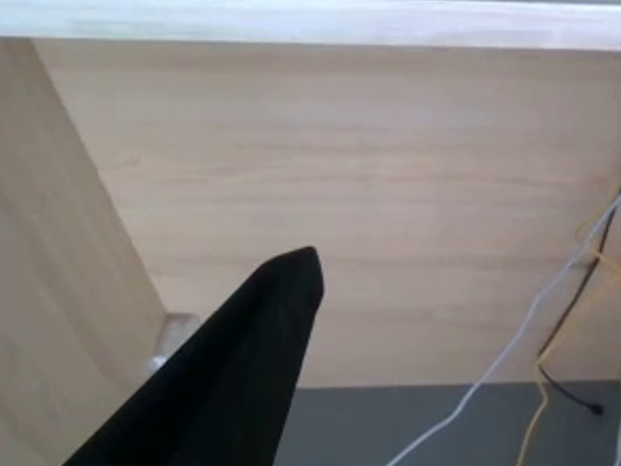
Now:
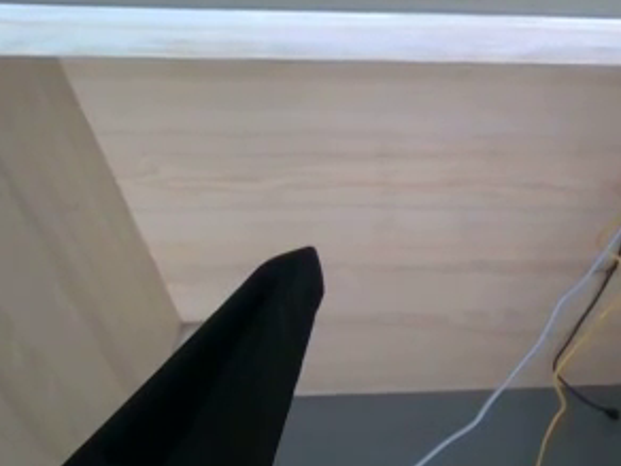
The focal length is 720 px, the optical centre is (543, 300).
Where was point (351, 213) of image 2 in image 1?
[332, 206]
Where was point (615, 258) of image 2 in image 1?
[596, 254]
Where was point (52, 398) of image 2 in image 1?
[26, 385]
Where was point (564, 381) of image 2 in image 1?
[548, 377]
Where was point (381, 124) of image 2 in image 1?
[360, 117]
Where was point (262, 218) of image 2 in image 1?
[243, 209]
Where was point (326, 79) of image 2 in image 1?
[303, 71]
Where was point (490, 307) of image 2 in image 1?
[472, 301]
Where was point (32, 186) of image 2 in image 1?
[9, 174]
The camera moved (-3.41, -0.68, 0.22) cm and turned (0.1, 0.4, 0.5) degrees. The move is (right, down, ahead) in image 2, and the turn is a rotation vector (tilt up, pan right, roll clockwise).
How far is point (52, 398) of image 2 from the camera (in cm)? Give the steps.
Match in image 1: (26, 385)
Lens distortion: small
Corrected for the turn = (26, 385) rotated by (-0.1, -0.4, -0.5) degrees = (19, 391)
Parallax in x = 19 − 52 = -33 px
Pixels from centre = 19 − 543 = -524 px
Depth = (focal length × move right − pixels from centre × move ahead) ÷ parallax = (720 × (-3.41) − (-524) × 0.22) ÷ (-33) = (-2455.2 − (-115.28)) ÷ (-33) = -2339.92 ÷ (-33) = 70.9 cm
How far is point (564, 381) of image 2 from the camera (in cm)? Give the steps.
Match in image 1: (548, 377)
Lens distortion: small
Corrected for the turn = (548, 377) rotated by (-0.1, -0.4, -0.5) degrees = (544, 378)
Parallax in x = 544 − 564 = -20 px
Pixels from centre = 544 − 543 = 1 px
Depth = (focal length × move right − pixels from centre × move ahead) ÷ parallax = (720 × (-3.41) − 1 × 0.22) ÷ (-20) = (-2455.2 − 0.22) ÷ (-20) = -2455.42 ÷ (-20) = 122.8 cm
